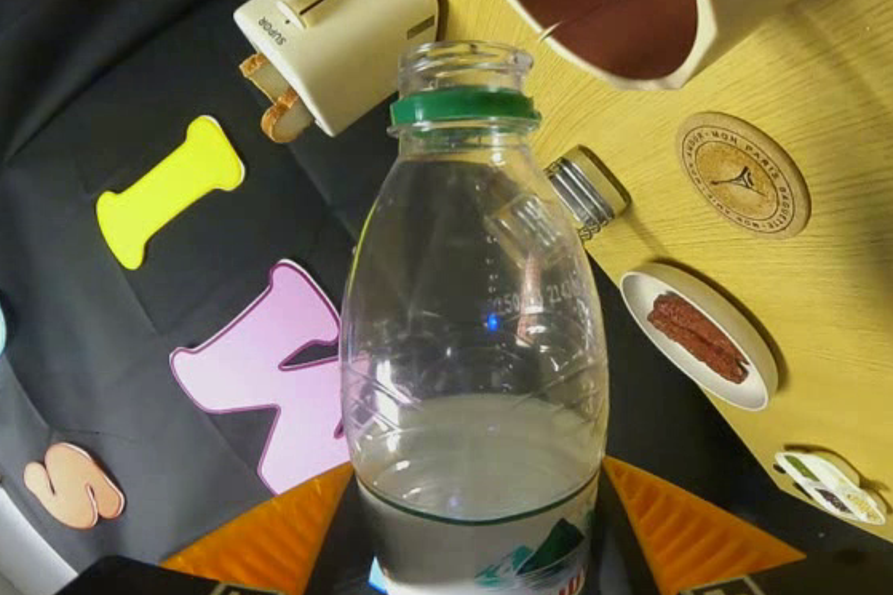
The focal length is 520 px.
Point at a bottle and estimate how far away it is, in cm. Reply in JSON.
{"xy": [470, 317], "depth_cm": 9.6}
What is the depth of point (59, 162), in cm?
69.4
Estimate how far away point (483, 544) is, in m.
0.094
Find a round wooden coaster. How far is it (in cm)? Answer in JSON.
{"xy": [740, 170], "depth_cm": 27.9}
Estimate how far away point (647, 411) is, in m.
0.677
